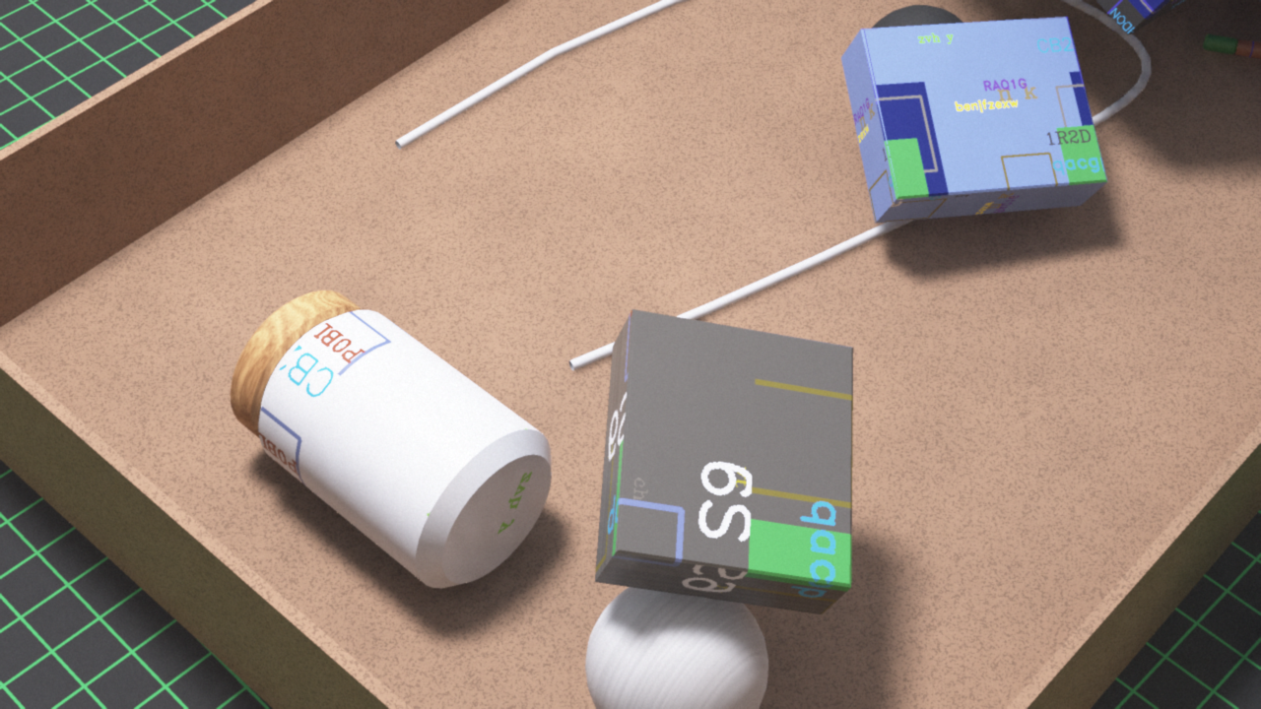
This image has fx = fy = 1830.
camera to the jar at x=392, y=437 longer than camera to the box at x=971, y=118? Answer yes or no.
No.
Find the real distance, not the image one, between the jar at x=392, y=437 and the box at x=971, y=118.
Roughly 264 millimetres in a straight line.
How far does the camera sit from the spot at pixel x=843, y=90?
794 millimetres or so.
Can you measure the spot at pixel x=1063, y=221 to the spot at pixel x=843, y=90?
Approximately 115 millimetres.
what depth is the spot at pixel x=298, y=275 at
Maybe 716 millimetres.
